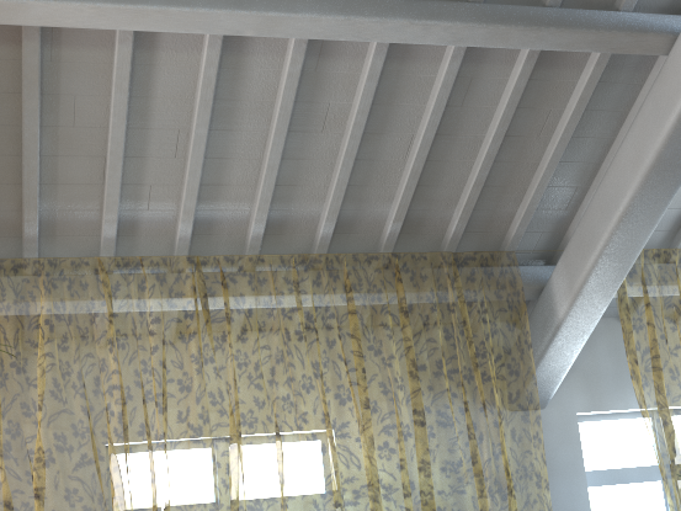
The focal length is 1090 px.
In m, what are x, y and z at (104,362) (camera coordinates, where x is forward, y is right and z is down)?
(12.07, -2.62, 1.19)

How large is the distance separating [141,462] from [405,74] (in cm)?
720

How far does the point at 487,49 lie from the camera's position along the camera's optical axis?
5.84 meters

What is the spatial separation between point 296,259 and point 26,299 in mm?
2980

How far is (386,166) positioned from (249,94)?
3.35ft

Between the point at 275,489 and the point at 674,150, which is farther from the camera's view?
the point at 275,489

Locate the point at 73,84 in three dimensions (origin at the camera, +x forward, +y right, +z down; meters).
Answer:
(5.44, -1.32, -0.84)

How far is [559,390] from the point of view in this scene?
7758mm

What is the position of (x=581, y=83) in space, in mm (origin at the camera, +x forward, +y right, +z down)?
(6125, 1347, -960)

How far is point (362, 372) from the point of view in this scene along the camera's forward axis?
16.5 m

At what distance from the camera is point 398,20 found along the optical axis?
17.2ft

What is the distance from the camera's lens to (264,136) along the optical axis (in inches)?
235

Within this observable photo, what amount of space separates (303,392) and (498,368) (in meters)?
2.14

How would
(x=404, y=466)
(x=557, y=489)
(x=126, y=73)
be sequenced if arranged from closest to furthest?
(x=126, y=73)
(x=557, y=489)
(x=404, y=466)

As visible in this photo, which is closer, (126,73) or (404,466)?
(126,73)

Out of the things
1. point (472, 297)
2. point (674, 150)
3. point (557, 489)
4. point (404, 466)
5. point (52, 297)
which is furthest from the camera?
point (404, 466)

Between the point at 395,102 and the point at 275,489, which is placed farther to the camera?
the point at 275,489

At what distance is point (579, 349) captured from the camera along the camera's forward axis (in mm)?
7186

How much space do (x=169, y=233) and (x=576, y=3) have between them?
260 centimetres

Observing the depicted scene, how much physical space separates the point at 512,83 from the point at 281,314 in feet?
18.6

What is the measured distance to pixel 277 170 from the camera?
6089 millimetres

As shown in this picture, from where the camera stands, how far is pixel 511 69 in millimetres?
5985

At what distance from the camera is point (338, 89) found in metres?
5.83
